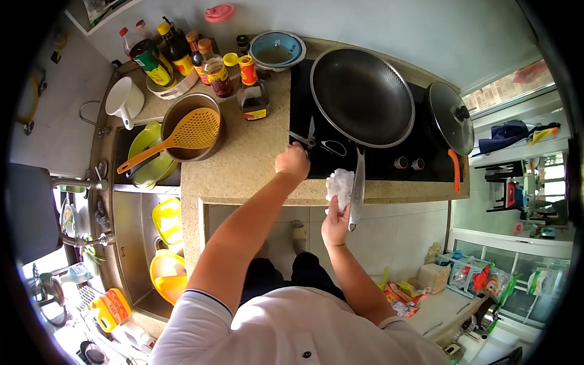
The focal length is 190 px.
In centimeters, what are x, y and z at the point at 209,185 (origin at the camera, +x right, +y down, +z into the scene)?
(-26.1, 1.6, 52.3)

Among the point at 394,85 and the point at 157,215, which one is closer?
the point at 394,85

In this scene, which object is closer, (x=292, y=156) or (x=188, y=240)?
(x=292, y=156)

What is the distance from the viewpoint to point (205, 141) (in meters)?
0.501

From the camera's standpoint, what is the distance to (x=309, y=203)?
0.554 meters

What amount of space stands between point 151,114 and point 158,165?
0.648 ft

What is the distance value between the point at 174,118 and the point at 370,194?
25.31 inches

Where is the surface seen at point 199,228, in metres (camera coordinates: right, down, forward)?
(-0.299, 0.150, 0.511)

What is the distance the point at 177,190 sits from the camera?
1.738 ft

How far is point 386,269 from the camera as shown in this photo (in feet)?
4.274

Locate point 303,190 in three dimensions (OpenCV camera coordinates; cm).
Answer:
(2.3, 3.3, 55.8)

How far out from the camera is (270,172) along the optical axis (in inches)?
21.57

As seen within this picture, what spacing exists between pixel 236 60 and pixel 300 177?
1.003 feet

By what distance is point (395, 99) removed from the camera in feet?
1.687

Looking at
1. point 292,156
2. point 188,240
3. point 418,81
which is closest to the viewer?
point 292,156

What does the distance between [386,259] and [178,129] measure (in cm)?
170.7

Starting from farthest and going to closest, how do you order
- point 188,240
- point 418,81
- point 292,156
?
point 418,81 > point 188,240 > point 292,156

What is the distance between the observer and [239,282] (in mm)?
282

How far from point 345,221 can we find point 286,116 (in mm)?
357

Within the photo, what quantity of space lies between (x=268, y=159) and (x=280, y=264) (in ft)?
3.350

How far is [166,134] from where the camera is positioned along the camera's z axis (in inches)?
16.19

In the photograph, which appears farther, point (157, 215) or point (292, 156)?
point (157, 215)

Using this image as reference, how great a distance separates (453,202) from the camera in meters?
1.517
